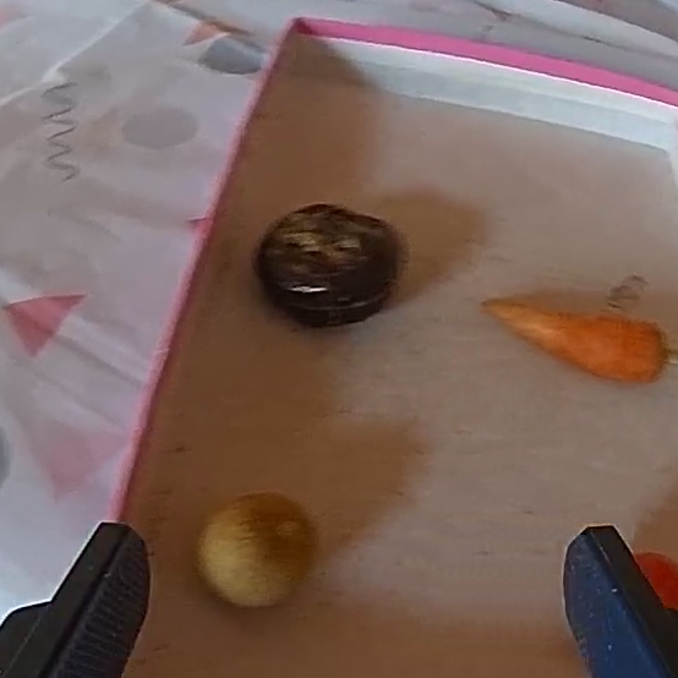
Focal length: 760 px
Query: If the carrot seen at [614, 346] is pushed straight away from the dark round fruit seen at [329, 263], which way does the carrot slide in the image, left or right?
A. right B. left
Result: A.
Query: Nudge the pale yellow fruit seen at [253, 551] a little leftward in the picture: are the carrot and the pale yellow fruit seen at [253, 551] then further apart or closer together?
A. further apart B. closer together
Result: A.
